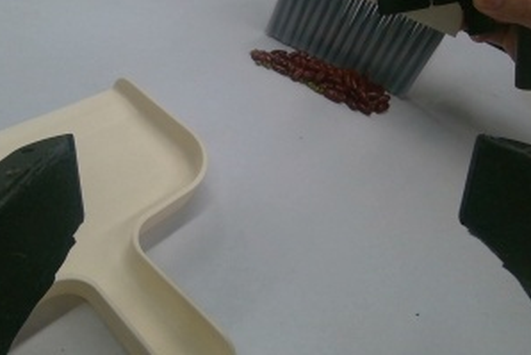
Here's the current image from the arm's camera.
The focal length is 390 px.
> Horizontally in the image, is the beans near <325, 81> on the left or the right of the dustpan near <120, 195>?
Right
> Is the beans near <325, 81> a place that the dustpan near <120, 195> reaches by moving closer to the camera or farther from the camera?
Farther
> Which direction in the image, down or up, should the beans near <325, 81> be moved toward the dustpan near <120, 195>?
Down
